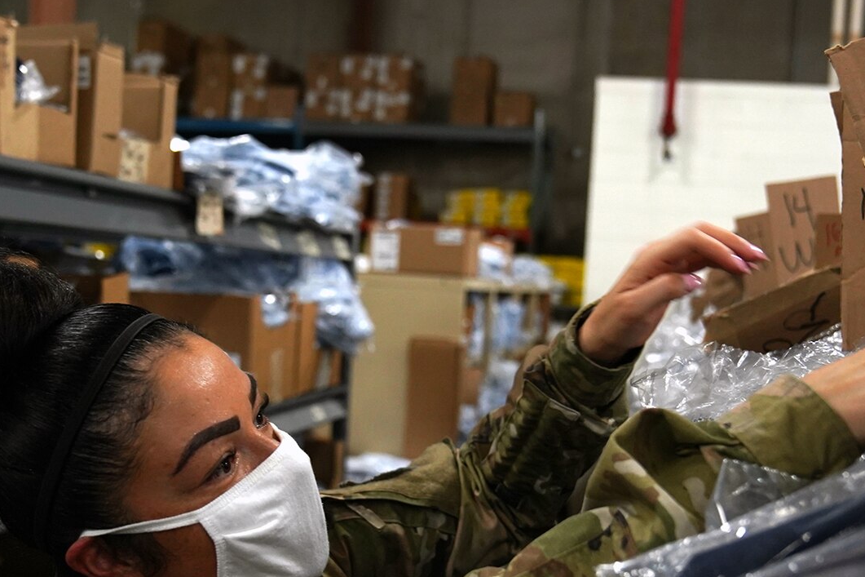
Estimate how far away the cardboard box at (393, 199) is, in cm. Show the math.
Edge pixels: (386, 172), (386, 221)
True span ≈ 30.2 cm
Span in pixels = 221 − 172 = 49 px
Focal length ≈ 1170 px
Distance = focal length × true span ÷ span in pixels = 1170 × 30.2 ÷ 49 = 721.1 cm
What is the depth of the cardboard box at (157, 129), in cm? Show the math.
Edge pixels: (154, 75), (147, 183)
True span ≈ 25.5 cm
Span in pixels = √((154 − 147)² + (183 − 75)²) = 108 px
Distance = focal length × true span ÷ span in pixels = 1170 × 25.5 ÷ 108 = 276.2 cm
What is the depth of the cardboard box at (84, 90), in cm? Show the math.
Edge pixels: (85, 22), (85, 170)
True span ≈ 30.3 cm
Span in pixels = 170 − 22 = 148 px
Distance = focal length × true span ÷ span in pixels = 1170 × 30.3 ÷ 148 = 239.5 cm
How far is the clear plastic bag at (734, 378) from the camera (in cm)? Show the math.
Edge pixels: (627, 393), (841, 357)
True span ≈ 23.0 cm
Span in pixels = √((841 − 627)² + (393 − 357)²) = 217 px
Distance = focal length × true span ÷ span in pixels = 1170 × 23.0 ÷ 217 = 124.0 cm
